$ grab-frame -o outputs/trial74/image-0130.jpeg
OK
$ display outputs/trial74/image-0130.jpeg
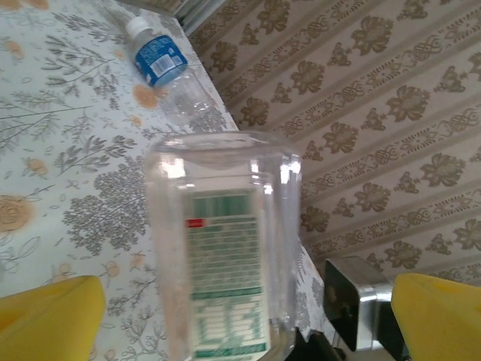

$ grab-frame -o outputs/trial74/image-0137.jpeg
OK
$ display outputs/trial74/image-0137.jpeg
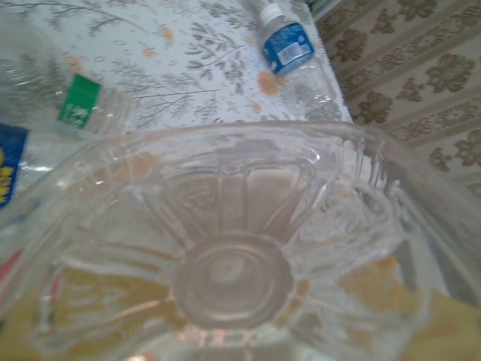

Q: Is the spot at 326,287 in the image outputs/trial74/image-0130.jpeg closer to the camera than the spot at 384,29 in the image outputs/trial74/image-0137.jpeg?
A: yep
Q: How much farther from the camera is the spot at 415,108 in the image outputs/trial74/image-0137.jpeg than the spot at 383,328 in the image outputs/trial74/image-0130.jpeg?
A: 39.7cm
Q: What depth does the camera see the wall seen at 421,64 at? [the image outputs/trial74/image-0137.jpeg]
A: 52.5cm
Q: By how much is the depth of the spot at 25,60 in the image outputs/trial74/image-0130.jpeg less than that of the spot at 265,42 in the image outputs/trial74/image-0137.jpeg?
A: 11.9cm
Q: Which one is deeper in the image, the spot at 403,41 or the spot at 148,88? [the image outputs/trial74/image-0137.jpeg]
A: the spot at 403,41
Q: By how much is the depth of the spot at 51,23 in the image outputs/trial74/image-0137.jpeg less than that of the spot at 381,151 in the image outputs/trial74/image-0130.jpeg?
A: 31.1cm
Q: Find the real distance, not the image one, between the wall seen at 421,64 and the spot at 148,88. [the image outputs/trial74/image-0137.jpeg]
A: 49.1cm
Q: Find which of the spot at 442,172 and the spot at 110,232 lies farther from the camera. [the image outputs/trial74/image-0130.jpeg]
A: the spot at 442,172
